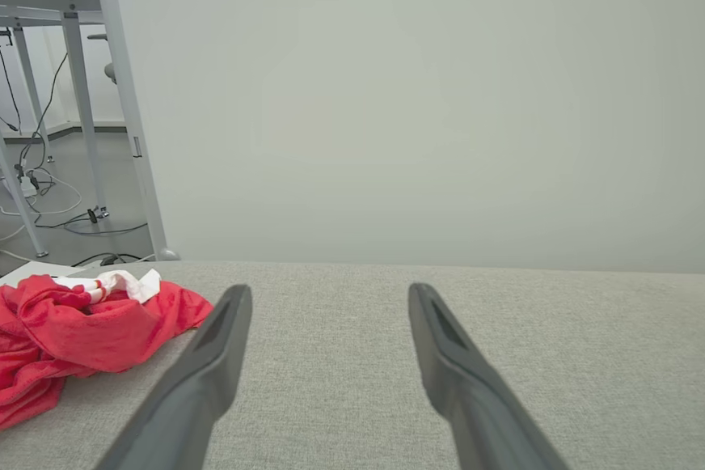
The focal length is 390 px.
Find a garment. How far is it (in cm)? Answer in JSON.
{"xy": [53, 331], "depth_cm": 24.6}
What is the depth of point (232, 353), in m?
0.086
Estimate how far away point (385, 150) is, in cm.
62.3
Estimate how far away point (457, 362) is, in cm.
7.8
